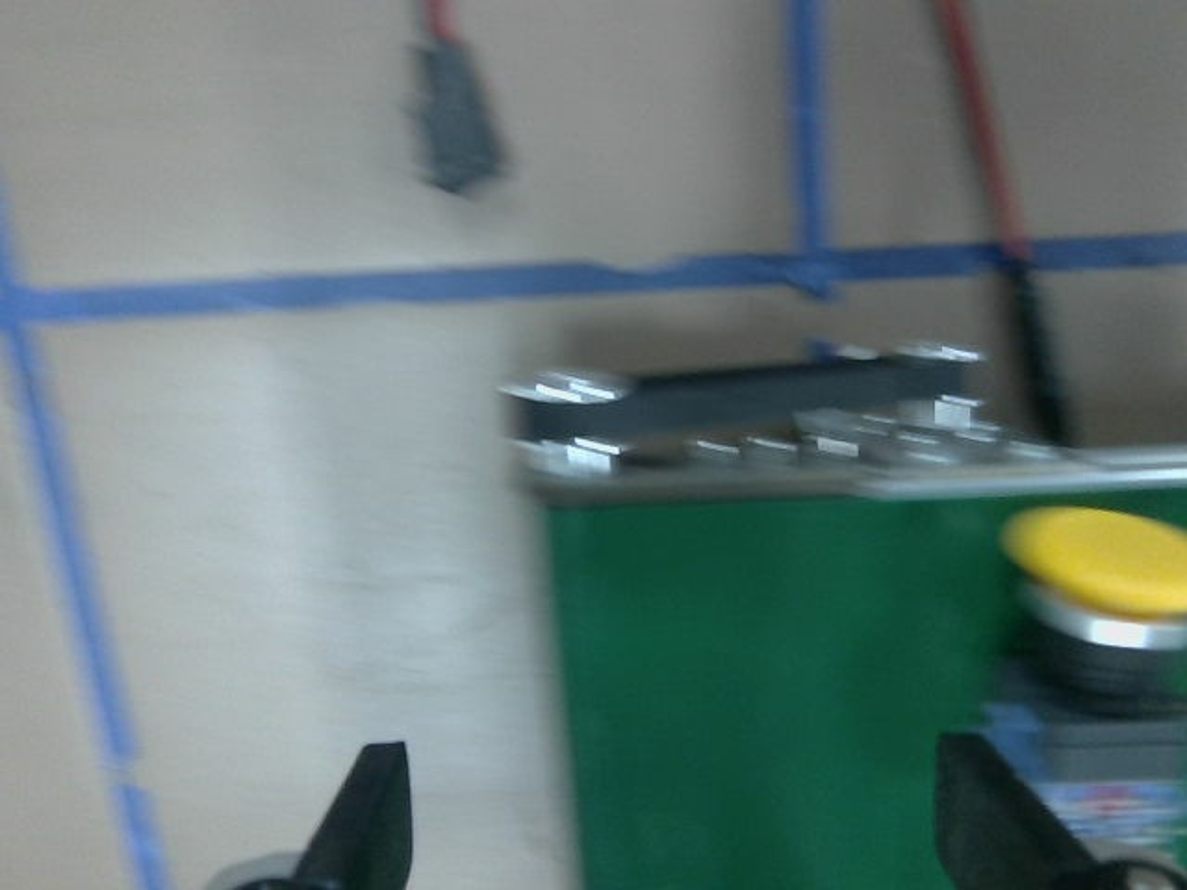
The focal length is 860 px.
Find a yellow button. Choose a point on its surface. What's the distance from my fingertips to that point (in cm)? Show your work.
Where the fingertips would meet: pixel (665, 756), depth ≈ 16.0 cm
Yellow button: pixel (1119, 564), depth ≈ 20.2 cm
Forward = object depth − fingertip depth = 20.2 − 16.0 = 4.2 cm
Right of the fingertips ≈ 11.0 cm
Down from the fingertips ≈ -3.0 cm
Distance = √(forward² + right² + down²) = √(4.2² + 11.0² + (-3.0)²) = 12.2 cm
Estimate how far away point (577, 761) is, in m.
0.21
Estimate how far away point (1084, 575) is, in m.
0.20
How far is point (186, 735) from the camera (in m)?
0.29
